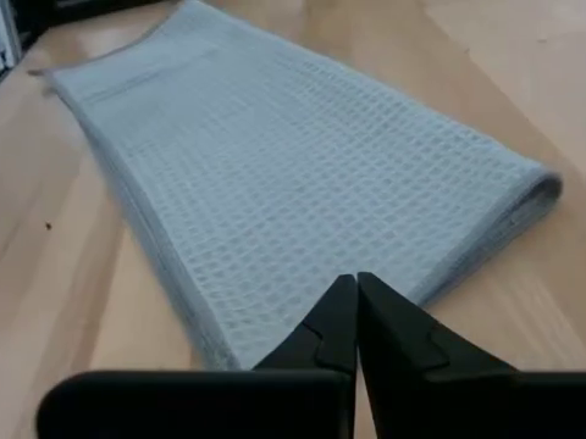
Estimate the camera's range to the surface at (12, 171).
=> 0.294 m.
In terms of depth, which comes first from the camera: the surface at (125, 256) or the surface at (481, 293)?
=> The surface at (481, 293).
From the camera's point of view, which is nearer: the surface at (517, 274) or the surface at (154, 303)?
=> The surface at (517, 274).
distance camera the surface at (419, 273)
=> 0.165 m.
